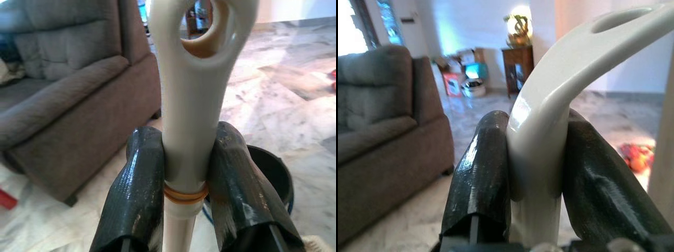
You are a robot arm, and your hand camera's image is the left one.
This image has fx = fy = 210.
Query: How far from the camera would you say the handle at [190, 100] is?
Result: 6.5 cm
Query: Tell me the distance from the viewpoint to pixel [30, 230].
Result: 103.1 cm
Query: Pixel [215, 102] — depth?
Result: 6.8 cm
